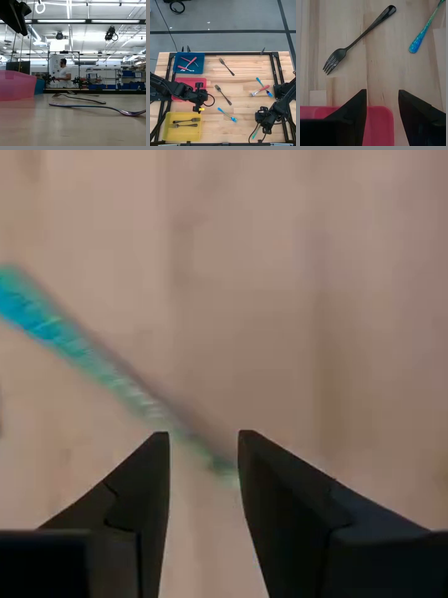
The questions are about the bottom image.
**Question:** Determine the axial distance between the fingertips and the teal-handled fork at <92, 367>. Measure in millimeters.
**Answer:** About 45 mm.

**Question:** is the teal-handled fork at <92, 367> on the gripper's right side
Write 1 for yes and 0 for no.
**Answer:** 0

